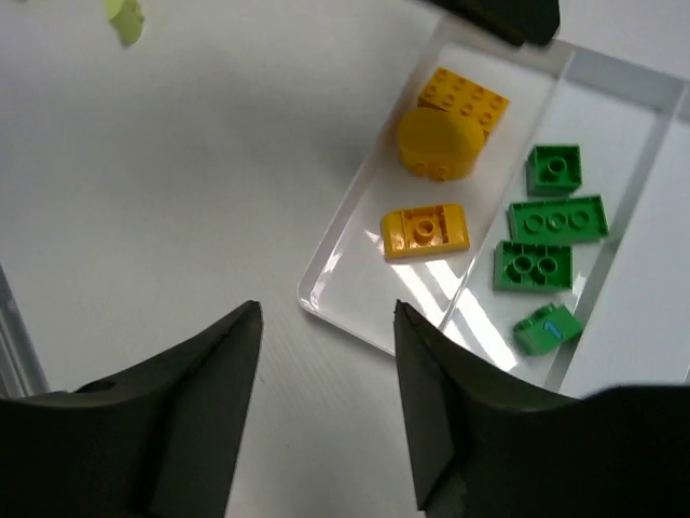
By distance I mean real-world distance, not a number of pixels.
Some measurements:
* **measured distance point column 71, row 209 to point column 553, row 296:** 40.8 centimetres
* **point column 536, row 134 ↔ point column 153, row 151 distance:** 32.6 centimetres
* **3D distance between point column 239, row 416 and point column 520, row 398:** 8.4 centimetres
* **depth reading for point column 520, row 398:** 6.9 centimetres
* **range to point column 153, row 151:** 37.6 centimetres
* **camera-to-point column 71, row 209 distance:** 37.4 centimetres
